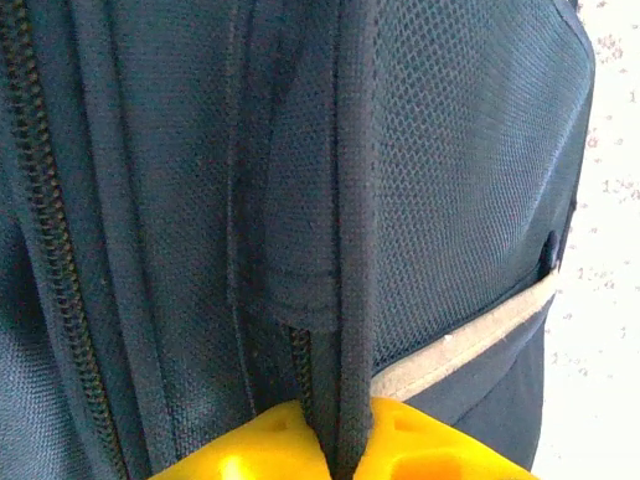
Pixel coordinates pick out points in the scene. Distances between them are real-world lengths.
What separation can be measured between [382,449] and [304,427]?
1.4cm

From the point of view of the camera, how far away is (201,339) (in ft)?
0.32

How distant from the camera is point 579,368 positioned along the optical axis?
623 millimetres

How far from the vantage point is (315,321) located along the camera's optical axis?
7.5 cm

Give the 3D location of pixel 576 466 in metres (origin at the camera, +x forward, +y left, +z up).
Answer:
(0.618, -0.332, -0.294)

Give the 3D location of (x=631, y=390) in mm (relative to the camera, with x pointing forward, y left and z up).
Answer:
(590, -386, -185)

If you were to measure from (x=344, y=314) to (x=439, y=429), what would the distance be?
25mm

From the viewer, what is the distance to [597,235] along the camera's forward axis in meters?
0.62

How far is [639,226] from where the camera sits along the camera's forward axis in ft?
1.96

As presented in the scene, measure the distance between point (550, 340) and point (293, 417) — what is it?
0.65 metres

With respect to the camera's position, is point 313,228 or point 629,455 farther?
point 629,455

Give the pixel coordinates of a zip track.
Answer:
[46,200]

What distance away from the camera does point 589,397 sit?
0.61m

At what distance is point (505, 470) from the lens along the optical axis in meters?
0.07

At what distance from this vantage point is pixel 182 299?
0.09m

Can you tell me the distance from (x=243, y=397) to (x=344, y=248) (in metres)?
0.05
